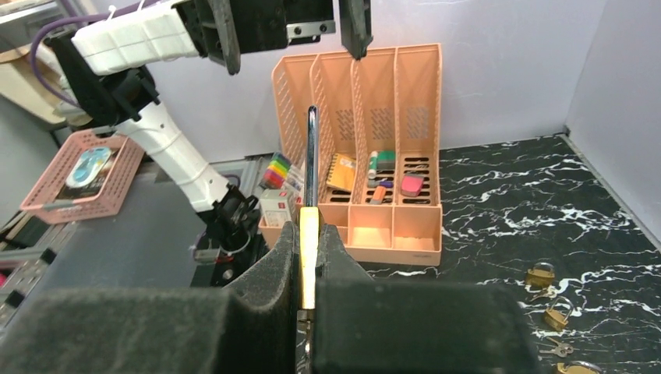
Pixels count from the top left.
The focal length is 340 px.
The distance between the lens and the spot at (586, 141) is seventy-six centimetres.
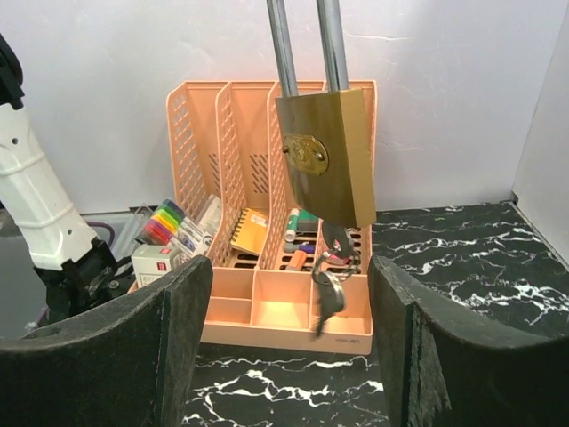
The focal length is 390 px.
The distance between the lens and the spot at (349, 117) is twelve centimetres.
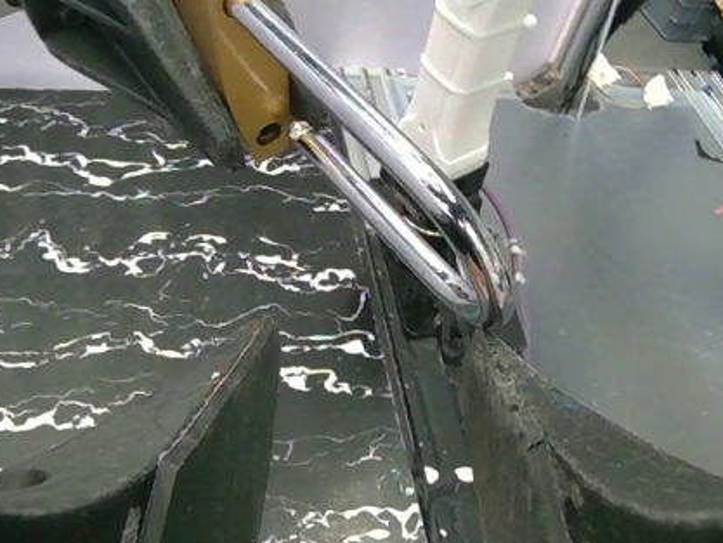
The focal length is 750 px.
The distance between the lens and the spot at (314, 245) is seventy-three centimetres.
